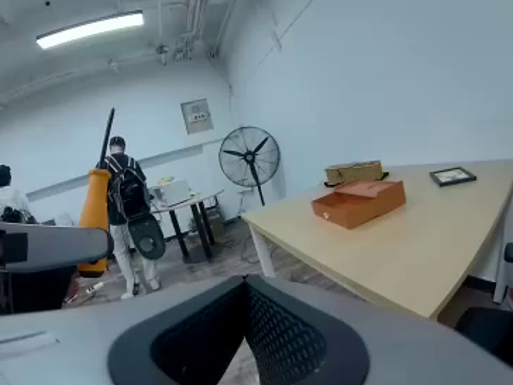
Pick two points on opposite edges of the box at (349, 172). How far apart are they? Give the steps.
True span ~ 29.9 cm
Edges: (327, 175), (382, 169)
Apparent span = sqrt((382 - 327)**2 + (175 - 169)**2) = 55 px
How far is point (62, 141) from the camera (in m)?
2.791
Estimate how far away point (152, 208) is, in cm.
193.1
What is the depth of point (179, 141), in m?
3.367
